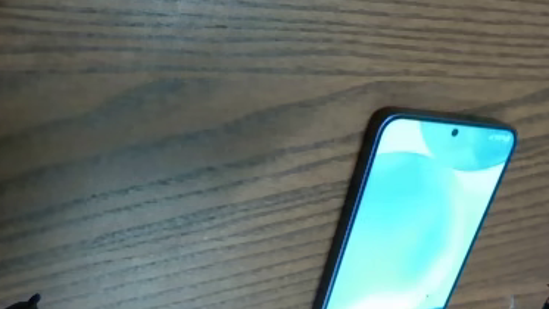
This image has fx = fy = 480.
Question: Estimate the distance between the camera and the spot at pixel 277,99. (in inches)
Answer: 6.9 inches

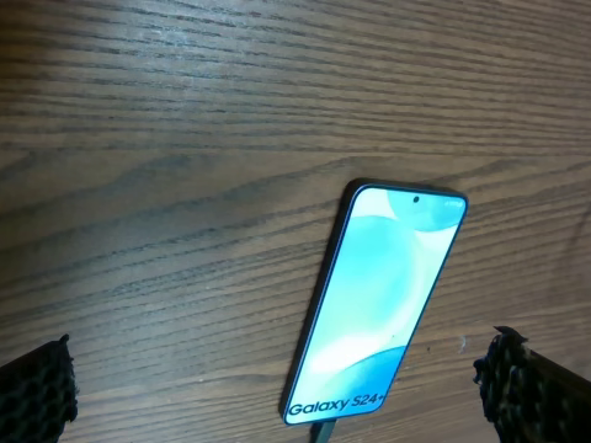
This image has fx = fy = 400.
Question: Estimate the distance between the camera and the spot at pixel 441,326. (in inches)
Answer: 10.9 inches

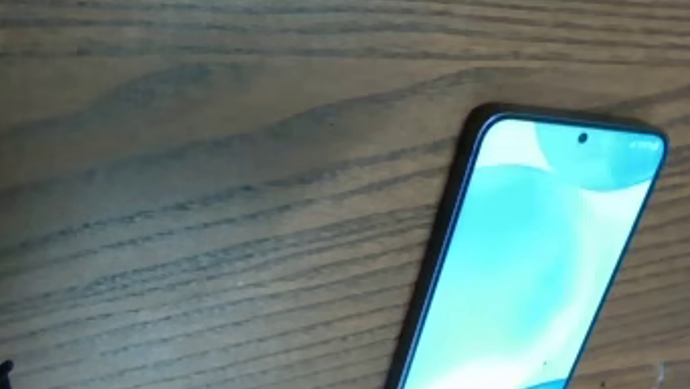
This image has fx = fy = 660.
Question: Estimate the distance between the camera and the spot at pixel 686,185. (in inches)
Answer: 9.5 inches

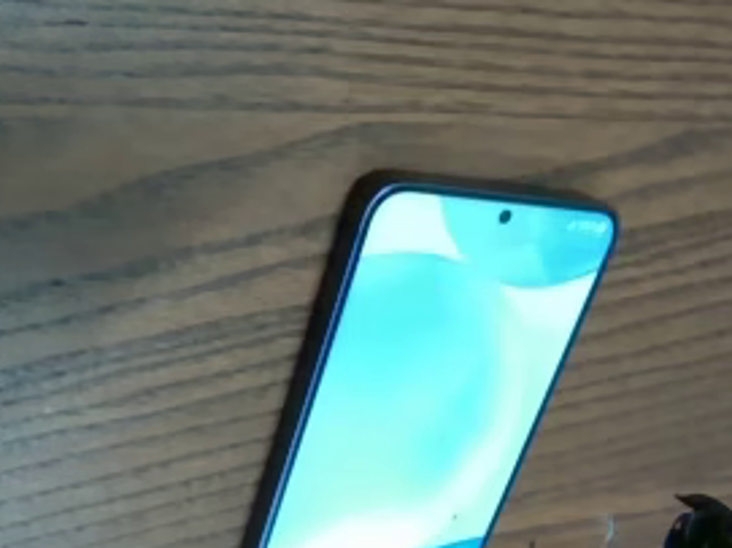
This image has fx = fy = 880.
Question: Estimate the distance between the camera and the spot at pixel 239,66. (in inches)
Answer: 6.7 inches

